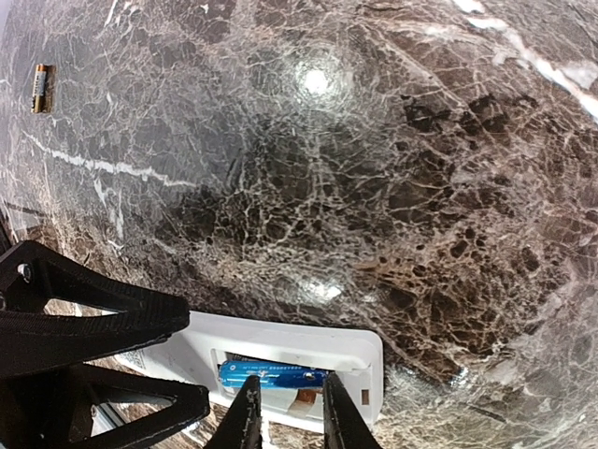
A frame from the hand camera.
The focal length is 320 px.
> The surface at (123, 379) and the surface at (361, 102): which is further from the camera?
The surface at (123, 379).
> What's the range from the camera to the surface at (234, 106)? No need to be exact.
4 inches.
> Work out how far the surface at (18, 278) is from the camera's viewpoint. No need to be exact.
3 inches.
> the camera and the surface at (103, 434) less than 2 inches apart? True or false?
False.
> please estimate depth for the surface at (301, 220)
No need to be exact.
4 inches.
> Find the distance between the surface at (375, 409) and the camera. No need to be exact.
4 inches.
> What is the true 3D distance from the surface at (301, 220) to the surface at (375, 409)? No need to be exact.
3 inches.
